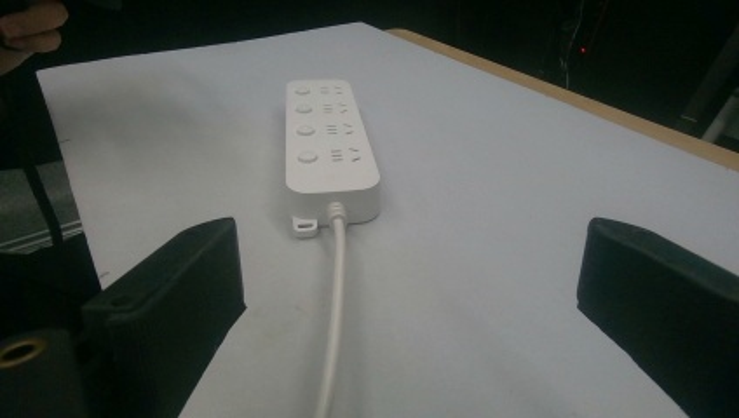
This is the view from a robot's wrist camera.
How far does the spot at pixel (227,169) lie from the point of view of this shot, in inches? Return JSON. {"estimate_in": 12.7}
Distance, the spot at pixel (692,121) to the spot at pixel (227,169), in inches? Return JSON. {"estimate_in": 65.7}
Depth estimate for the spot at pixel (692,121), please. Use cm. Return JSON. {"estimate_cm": 135.0}
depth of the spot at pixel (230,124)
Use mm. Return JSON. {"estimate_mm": 385}
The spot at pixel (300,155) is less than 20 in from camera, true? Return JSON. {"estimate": true}
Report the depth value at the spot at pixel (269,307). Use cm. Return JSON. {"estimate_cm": 21.6}
